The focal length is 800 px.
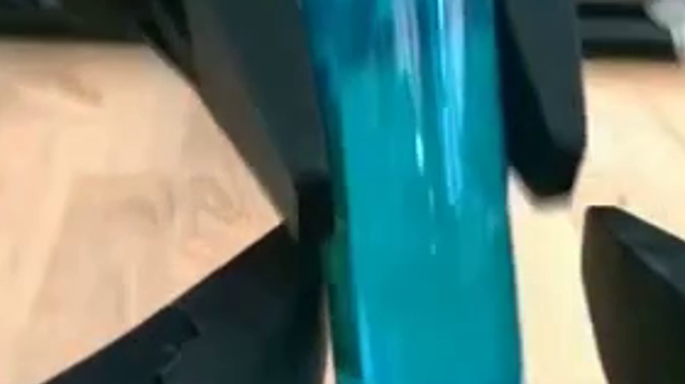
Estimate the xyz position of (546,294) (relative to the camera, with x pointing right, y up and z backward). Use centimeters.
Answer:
(8.8, -4.3, -34.0)

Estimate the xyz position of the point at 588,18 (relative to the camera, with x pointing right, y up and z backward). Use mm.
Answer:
(170, 120, -530)

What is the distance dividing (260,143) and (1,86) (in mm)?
394

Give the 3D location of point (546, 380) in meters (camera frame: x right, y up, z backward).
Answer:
(0.078, -0.071, -0.305)

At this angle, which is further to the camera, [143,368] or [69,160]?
[69,160]

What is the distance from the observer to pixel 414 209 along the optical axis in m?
0.079

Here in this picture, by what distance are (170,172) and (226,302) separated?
31.8cm

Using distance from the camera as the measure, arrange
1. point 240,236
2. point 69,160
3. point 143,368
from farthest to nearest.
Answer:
point 69,160 → point 240,236 → point 143,368

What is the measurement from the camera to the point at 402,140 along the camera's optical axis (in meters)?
0.079

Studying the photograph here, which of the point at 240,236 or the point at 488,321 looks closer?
the point at 488,321

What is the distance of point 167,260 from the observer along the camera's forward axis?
0.339 meters

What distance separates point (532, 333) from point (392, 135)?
0.262 metres

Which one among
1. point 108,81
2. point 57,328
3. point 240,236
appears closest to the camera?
point 57,328

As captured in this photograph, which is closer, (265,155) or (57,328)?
(265,155)

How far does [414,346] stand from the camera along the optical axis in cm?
8.0

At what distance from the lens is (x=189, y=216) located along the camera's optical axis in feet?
1.190

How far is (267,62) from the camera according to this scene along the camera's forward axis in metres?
0.084

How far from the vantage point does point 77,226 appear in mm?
351

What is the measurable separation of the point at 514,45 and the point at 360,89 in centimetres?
1.9

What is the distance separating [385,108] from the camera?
0.259 feet

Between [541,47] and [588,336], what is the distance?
0.260 metres

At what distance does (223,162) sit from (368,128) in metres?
0.322

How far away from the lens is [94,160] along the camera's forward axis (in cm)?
38.9
